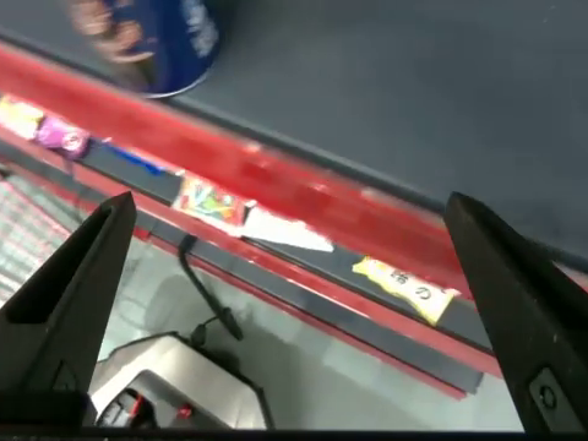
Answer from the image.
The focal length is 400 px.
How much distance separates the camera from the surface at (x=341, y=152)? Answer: Approximately 20.6 cm.
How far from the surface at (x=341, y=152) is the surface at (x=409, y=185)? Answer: Approximately 3.7 cm.
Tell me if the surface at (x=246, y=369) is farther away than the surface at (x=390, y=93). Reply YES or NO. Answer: YES.
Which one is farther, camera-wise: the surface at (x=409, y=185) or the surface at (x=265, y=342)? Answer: The surface at (x=265, y=342).
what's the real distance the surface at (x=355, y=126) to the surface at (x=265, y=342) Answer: Approximately 94.4 cm.
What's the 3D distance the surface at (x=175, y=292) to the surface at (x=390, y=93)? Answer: Approximately 101.3 cm.
